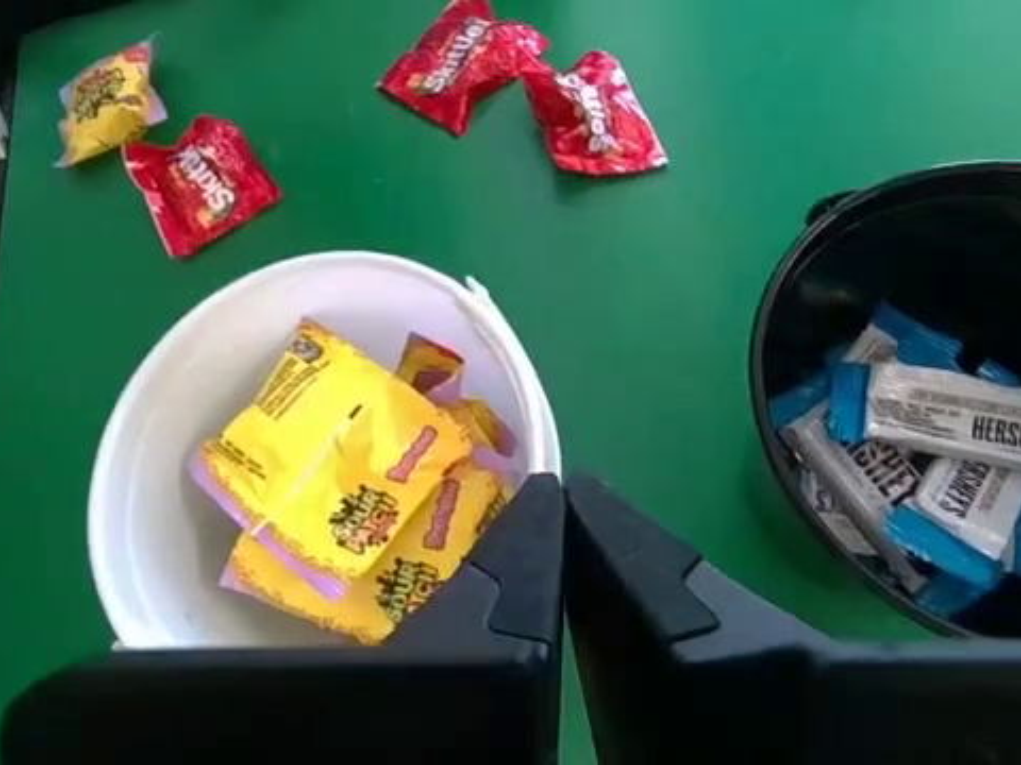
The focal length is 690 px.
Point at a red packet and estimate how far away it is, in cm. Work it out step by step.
Location: (207, 188)
Edges: (149, 205), (252, 153)
Apparent size = √((252 - 149)² + (205 - 153)²) = 115 px
True size ≈ 6.6 cm
Distance from the camera = focal length · true size / apparent size = 690 · 6.6 / 115 = 39.6 cm
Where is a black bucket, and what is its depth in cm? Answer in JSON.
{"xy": [1015, 251], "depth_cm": 23.3}
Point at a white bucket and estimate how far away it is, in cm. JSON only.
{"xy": [160, 532], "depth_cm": 23.9}
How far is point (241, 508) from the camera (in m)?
0.238
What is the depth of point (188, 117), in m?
0.430
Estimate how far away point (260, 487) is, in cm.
23.9
